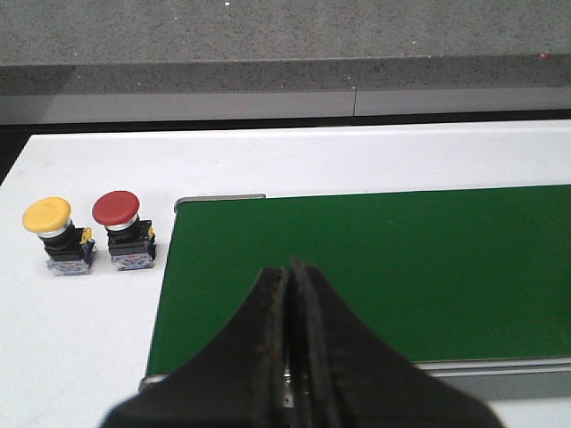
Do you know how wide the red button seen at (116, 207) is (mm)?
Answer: 38 mm
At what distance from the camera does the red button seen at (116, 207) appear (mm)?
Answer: 374 mm
